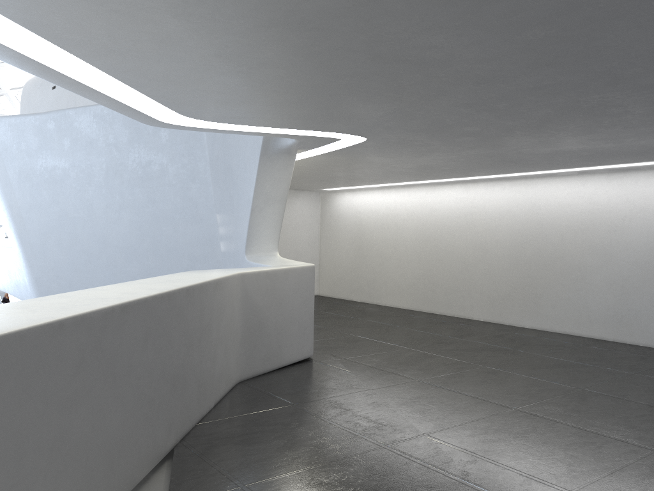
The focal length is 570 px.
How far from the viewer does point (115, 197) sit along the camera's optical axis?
15.6 m

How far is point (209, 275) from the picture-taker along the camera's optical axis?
7820 millimetres

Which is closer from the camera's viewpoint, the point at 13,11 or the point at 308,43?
the point at 13,11

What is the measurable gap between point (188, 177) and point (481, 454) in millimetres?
10751

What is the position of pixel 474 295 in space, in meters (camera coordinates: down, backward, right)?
(1.37, -15.70, 4.08)

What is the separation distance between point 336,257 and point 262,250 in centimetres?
833

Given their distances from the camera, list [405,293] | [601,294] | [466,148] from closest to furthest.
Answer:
[466,148] → [601,294] → [405,293]

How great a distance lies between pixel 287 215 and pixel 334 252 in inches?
85.0

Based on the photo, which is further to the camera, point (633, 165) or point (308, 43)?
point (633, 165)

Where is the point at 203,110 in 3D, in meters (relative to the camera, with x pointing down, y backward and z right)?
(-1.65, -6.93, -1.51)

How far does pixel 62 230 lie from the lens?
16592mm

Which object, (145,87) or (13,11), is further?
(145,87)

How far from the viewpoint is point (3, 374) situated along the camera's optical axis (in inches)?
128

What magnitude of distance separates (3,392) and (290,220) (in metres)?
17.1

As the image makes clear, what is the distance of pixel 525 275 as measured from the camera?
1447 cm

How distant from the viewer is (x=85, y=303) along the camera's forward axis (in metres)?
4.55

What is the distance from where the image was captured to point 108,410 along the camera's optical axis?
450 cm

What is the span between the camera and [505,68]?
549 cm

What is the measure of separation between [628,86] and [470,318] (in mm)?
10514

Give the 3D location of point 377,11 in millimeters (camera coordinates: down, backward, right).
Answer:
(-1647, -3986, 357)

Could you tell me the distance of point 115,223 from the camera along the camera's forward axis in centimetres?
1565

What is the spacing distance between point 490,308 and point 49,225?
13.0m

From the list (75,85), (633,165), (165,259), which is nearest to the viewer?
(75,85)
